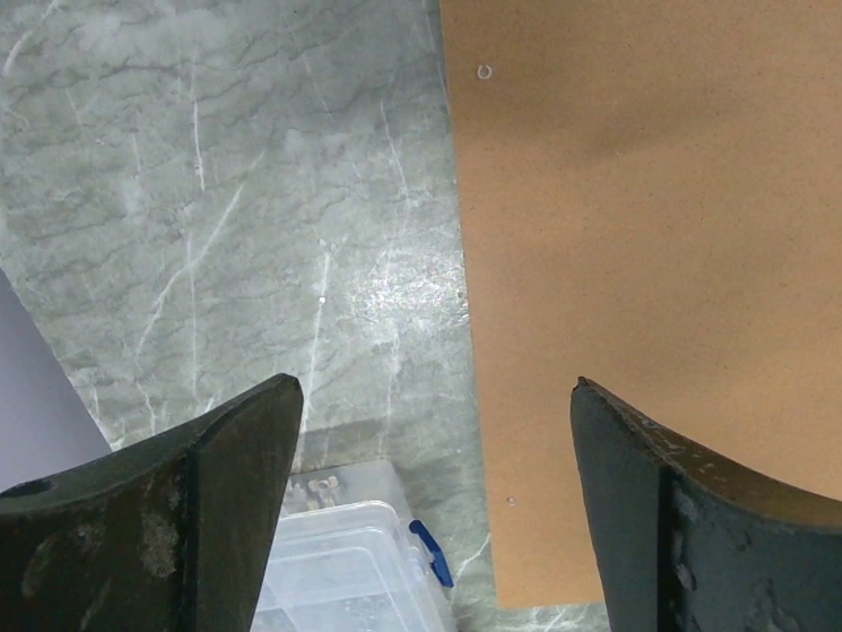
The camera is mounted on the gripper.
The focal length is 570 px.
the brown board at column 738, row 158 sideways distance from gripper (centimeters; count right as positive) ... 10.9
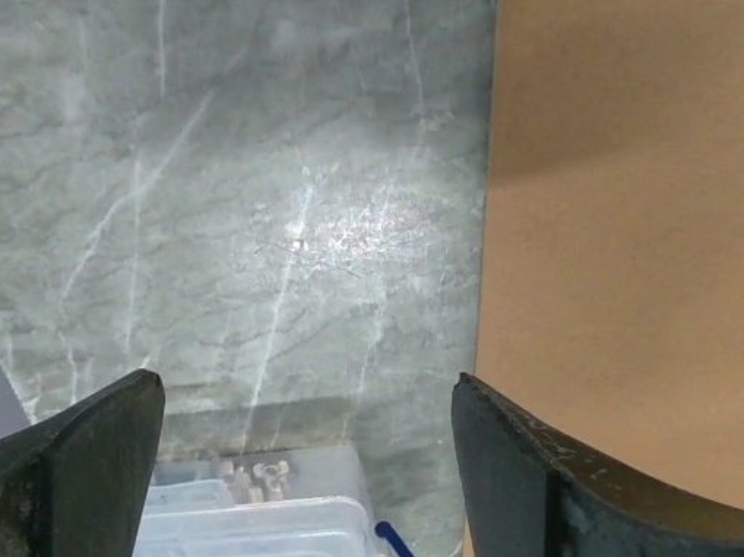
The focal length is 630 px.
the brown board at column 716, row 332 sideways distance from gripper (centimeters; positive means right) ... 13.7
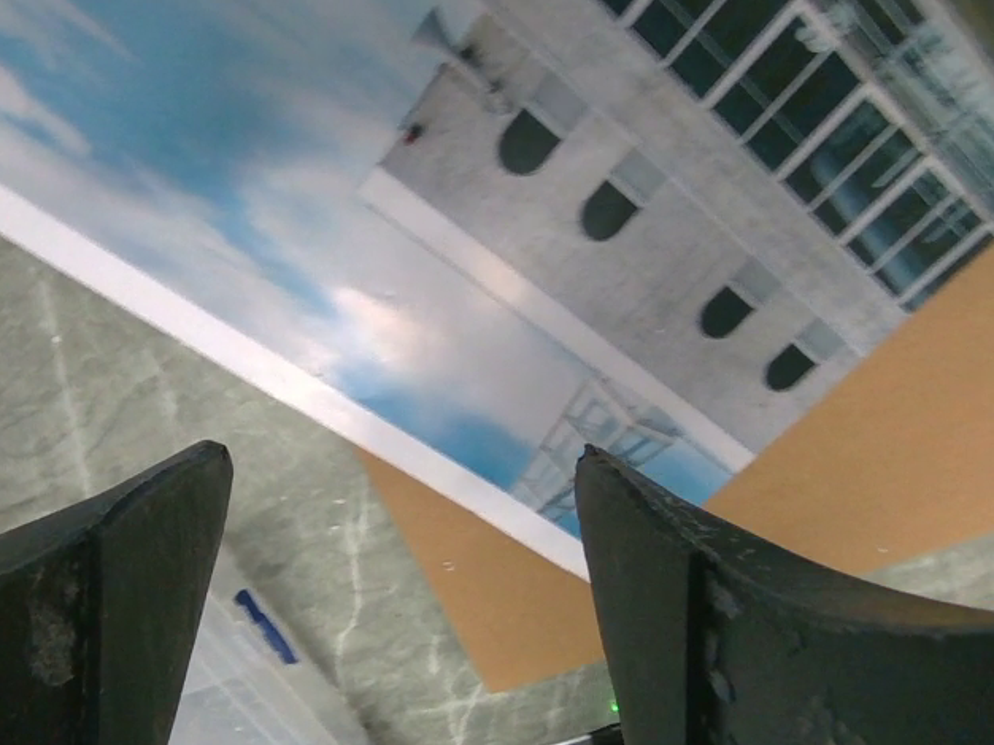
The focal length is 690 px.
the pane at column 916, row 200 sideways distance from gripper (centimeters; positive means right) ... 16.9
